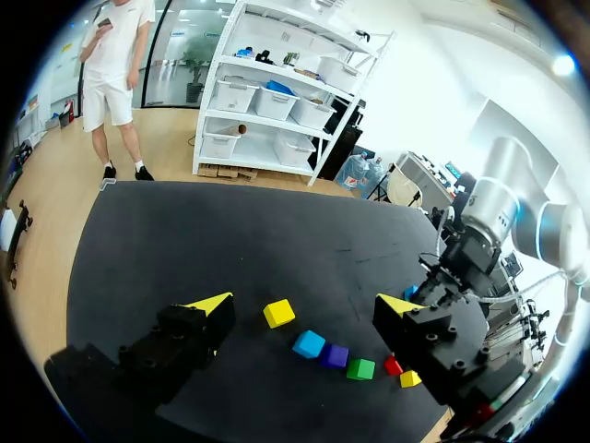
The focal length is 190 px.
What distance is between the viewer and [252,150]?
1639 millimetres

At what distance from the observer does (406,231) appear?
0.61 metres

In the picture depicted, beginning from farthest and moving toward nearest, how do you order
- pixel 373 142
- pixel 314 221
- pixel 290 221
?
1. pixel 373 142
2. pixel 314 221
3. pixel 290 221

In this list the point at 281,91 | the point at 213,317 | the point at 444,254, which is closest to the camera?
the point at 213,317

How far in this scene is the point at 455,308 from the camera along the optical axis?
44.4 centimetres

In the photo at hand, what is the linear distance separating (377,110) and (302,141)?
1366 millimetres

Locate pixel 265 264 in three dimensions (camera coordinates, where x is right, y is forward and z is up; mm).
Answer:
(-63, 316, -65)

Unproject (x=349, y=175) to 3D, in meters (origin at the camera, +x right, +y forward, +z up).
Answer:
(0.522, 2.114, 0.565)

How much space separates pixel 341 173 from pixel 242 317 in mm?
2147

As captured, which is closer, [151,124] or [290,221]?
[290,221]

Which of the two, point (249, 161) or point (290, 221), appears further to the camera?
point (249, 161)

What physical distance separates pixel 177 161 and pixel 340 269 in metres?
1.76

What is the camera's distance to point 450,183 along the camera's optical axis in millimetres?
2182

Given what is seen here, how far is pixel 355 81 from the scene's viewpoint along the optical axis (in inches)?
46.14

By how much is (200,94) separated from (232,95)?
80.50 inches

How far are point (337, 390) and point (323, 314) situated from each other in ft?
0.44

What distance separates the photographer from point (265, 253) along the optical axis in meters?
0.33

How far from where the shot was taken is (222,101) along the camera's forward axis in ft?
3.46

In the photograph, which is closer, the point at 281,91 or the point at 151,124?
the point at 281,91

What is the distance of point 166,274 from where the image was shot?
22.5 cm

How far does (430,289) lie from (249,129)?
78.39 inches

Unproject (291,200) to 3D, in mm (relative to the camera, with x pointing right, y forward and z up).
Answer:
(-29, 459, 59)

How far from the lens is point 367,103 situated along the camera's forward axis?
2123 mm
